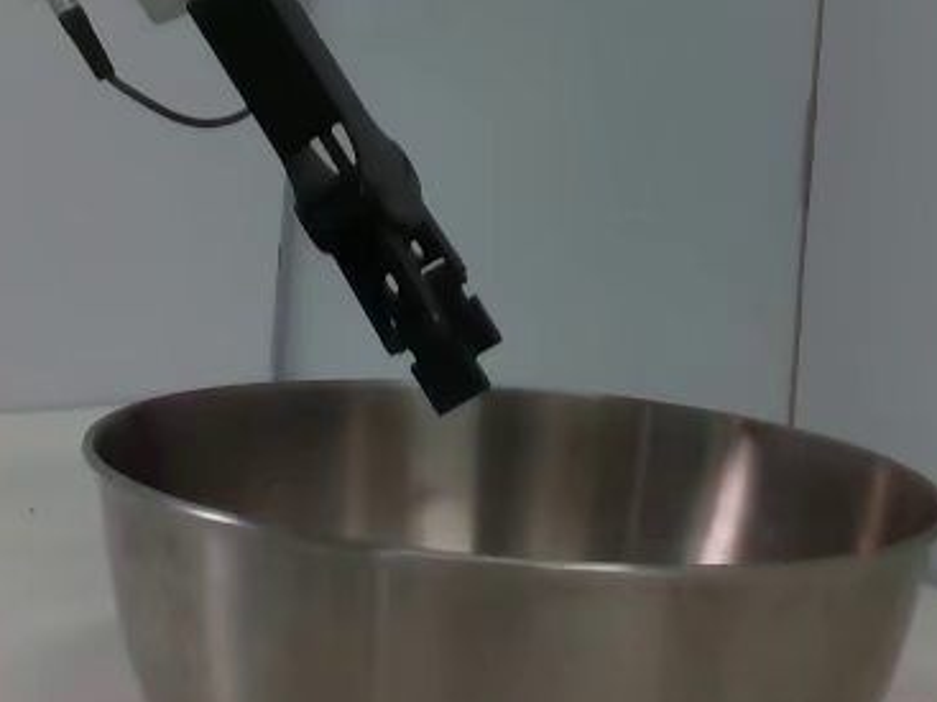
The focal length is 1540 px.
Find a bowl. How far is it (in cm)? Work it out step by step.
Pixel: (522, 583)
Edges: (113, 578), (920, 578)
Size in pixels = 920 - 113 = 807 px
Actual size ≈ 18.3 cm
Distance from the camera = focal length × actual size / size in pixels = 1540 × 18.3 / 807 = 34.9 cm
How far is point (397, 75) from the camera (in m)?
0.953
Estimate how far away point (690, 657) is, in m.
0.317
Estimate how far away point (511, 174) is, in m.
0.875
